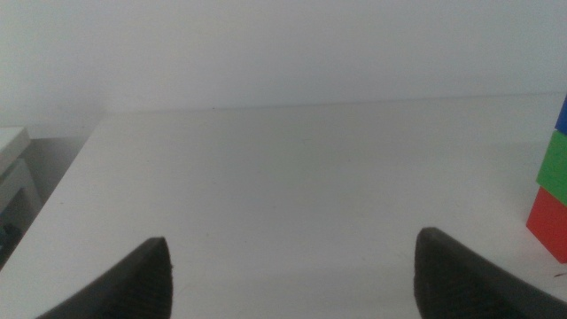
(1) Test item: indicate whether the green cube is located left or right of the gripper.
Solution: right
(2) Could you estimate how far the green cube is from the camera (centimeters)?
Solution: 31.8 cm
